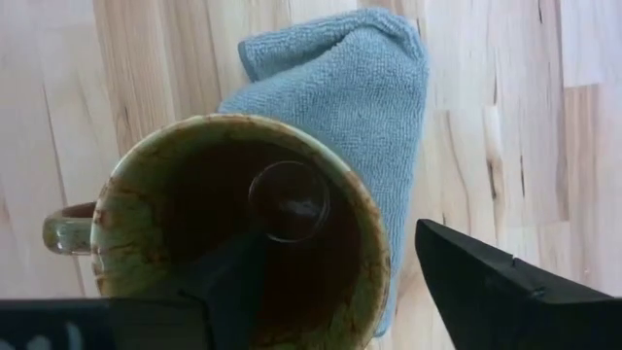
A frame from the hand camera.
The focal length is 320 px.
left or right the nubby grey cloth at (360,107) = right
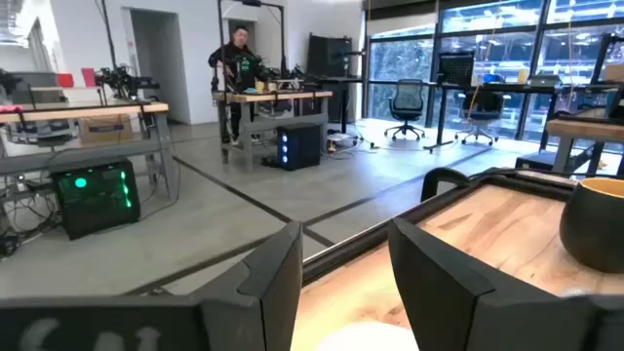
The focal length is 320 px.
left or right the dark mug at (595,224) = right
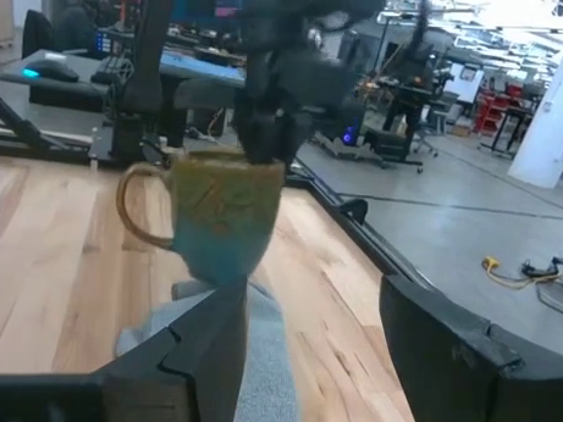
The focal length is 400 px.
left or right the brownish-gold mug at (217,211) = left
